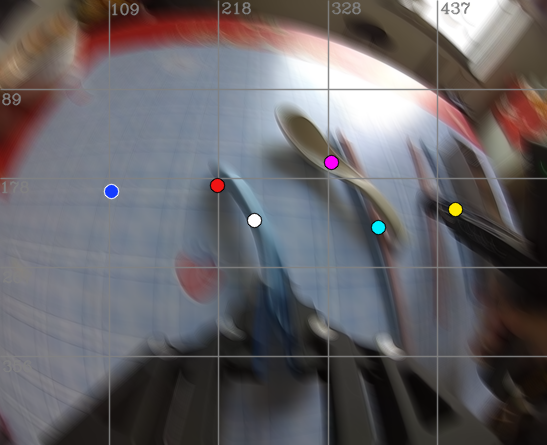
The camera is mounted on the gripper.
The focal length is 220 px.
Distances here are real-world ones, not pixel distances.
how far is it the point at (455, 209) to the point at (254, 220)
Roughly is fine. 17 centimetres
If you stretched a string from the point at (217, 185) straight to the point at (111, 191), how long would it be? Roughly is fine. 8 centimetres
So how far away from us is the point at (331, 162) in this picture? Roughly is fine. 17 centimetres
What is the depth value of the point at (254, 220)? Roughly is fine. 12 centimetres
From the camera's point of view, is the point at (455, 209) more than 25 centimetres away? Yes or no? no
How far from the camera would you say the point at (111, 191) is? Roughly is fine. 13 centimetres
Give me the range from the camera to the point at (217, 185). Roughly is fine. 15 centimetres
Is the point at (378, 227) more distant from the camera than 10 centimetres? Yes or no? yes
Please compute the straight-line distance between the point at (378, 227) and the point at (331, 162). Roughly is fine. 6 centimetres
